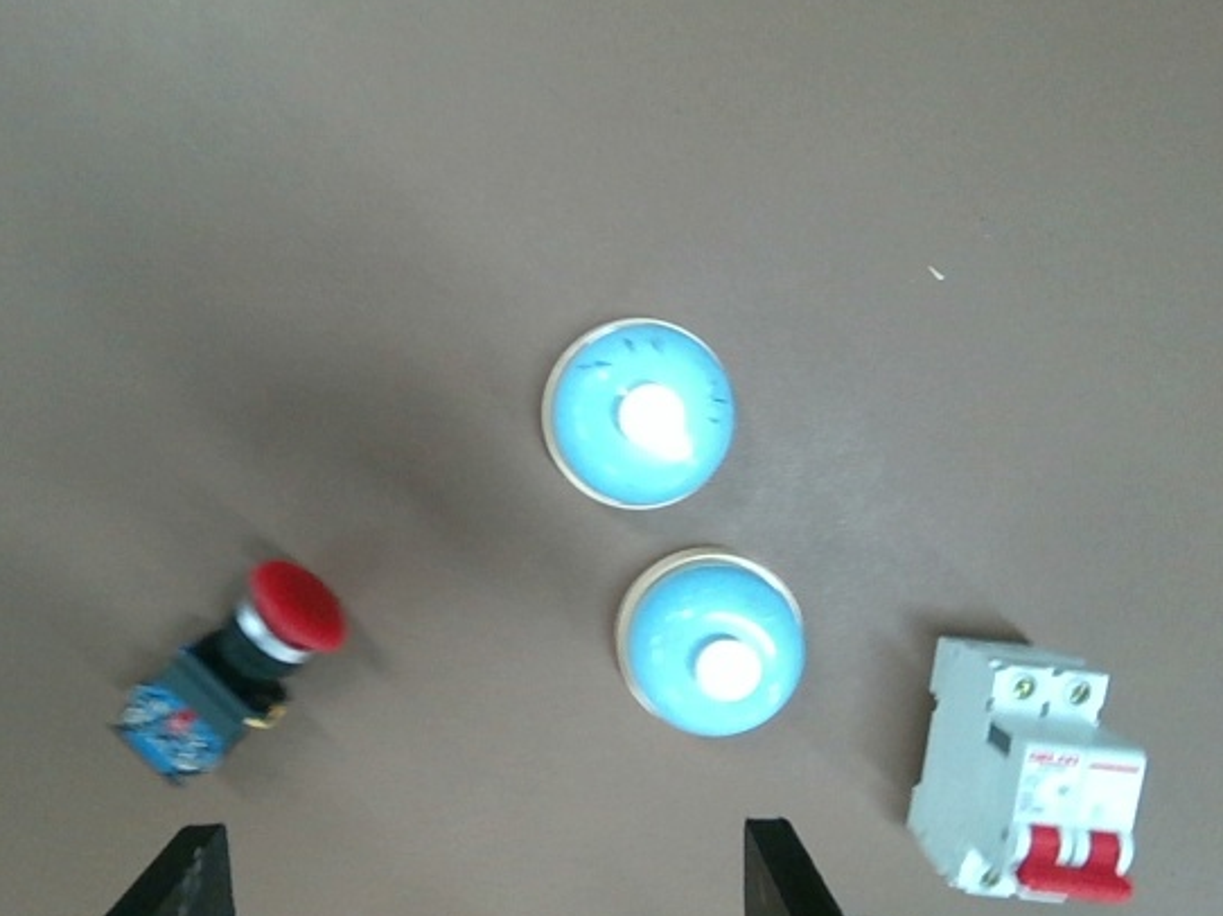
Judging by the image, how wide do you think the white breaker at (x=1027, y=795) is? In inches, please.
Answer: 2.7 in.
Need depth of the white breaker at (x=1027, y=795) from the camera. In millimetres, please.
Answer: 252 mm.
